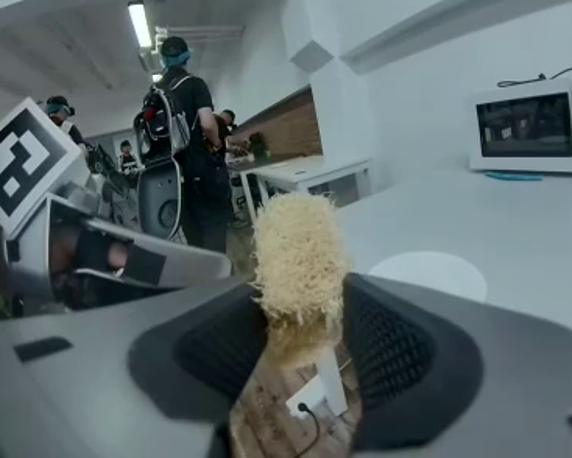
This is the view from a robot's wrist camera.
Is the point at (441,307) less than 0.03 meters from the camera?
no
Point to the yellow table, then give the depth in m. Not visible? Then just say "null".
null
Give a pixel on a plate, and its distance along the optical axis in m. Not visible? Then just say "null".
(429,273), 0.292 meters
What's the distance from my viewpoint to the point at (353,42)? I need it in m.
Roughly 1.163 meters.
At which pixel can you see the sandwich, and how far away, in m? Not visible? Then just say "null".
null
